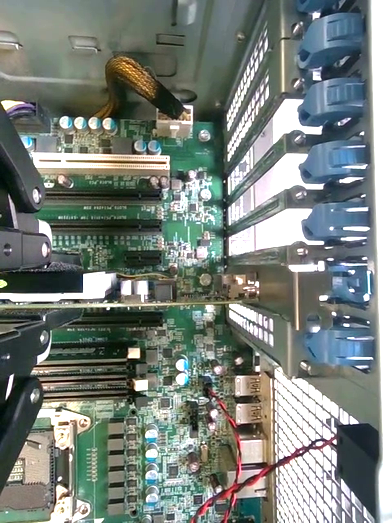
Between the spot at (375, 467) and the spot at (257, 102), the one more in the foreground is the spot at (375, 467).
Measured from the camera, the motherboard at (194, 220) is 0.224 m away.
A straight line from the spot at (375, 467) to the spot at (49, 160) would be 0.216 m long.
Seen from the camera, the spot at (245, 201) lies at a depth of 0.179 m.
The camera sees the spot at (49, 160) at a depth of 0.202 m.
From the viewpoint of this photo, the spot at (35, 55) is 0.166 m away.
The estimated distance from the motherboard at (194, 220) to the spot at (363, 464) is 0.169 m.
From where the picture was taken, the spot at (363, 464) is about 0.082 m away.
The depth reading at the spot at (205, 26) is 0.148 m.
